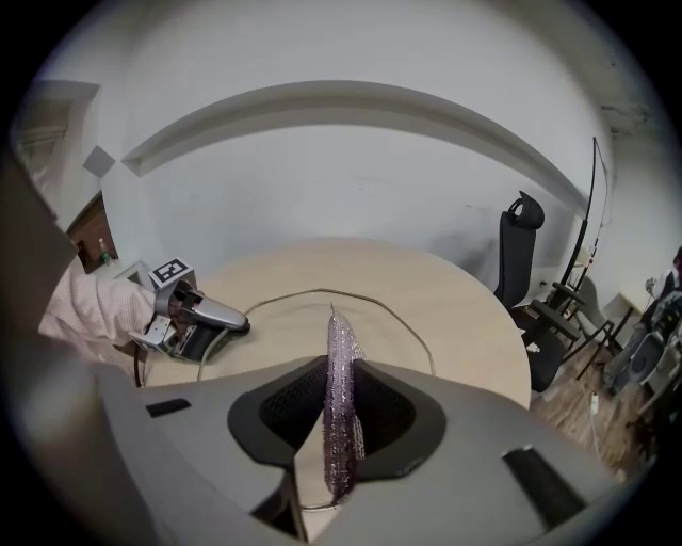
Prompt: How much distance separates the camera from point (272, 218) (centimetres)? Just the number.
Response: 82.8

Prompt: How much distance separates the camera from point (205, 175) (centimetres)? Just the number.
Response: 67.3

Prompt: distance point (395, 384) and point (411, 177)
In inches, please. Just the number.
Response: 37.7

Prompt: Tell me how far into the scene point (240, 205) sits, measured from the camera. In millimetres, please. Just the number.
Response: 779

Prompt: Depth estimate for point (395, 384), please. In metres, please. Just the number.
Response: 0.067

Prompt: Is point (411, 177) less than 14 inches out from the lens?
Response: No.

